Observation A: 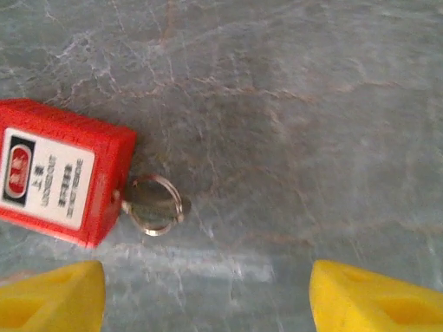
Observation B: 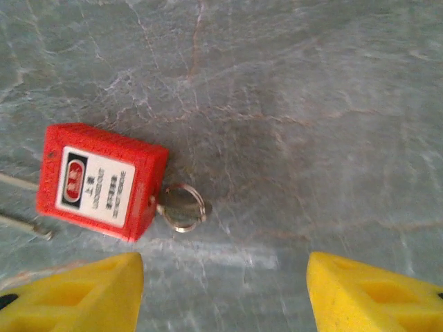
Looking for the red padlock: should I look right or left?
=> left
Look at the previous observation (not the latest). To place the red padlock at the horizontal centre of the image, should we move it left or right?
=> right
